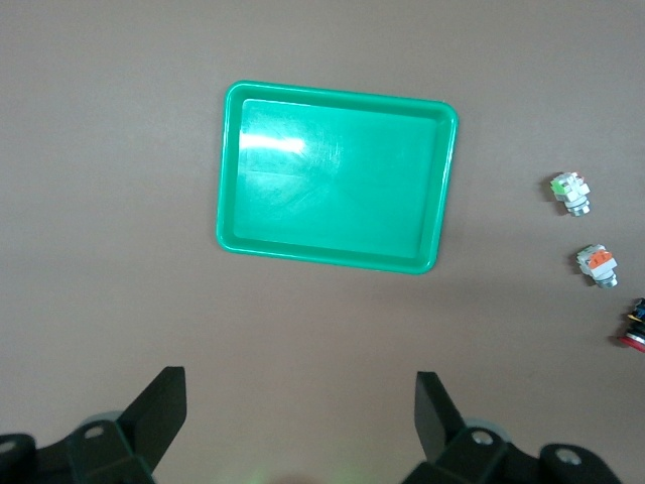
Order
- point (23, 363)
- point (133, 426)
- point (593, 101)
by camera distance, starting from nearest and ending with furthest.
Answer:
point (133, 426) → point (593, 101) → point (23, 363)

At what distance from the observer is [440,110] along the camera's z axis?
55.4 cm

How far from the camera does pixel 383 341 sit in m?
0.644

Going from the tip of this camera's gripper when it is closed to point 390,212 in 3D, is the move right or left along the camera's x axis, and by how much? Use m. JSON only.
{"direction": "right", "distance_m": 0.111}

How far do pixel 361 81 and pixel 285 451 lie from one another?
62.7 centimetres

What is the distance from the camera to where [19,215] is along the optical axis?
628 mm

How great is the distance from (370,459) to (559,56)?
0.707 meters

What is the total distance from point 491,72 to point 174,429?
0.607m

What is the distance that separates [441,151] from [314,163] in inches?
7.44

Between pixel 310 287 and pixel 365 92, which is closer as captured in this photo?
pixel 365 92

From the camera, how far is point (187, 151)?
60.1 cm

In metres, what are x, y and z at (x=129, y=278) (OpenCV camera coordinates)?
(-0.323, 0.054, 0.641)

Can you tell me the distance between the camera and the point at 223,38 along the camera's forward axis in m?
0.570

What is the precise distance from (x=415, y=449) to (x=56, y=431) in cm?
64.0

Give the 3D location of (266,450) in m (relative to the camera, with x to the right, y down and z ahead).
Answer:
(-0.105, 0.361, 0.687)

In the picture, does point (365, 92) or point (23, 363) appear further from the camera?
point (23, 363)

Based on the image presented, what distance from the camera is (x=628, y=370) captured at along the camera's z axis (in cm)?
63.8

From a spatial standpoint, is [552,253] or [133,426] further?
[552,253]

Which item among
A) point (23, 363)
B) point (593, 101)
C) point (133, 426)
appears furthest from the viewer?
point (23, 363)

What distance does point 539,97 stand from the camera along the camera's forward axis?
56.7 centimetres

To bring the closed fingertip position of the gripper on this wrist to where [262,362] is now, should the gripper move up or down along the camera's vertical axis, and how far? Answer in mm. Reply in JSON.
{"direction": "down", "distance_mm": 134}

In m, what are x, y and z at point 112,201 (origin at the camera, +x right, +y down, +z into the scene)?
(-0.340, -0.072, 0.619)

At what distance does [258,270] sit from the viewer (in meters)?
0.630

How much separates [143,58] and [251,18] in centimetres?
17.3

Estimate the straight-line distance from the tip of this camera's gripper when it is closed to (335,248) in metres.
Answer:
0.459

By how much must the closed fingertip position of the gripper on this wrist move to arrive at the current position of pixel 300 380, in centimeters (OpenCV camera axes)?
(-3.2, 16.5, 49.7)

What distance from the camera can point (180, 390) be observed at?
0.478 ft
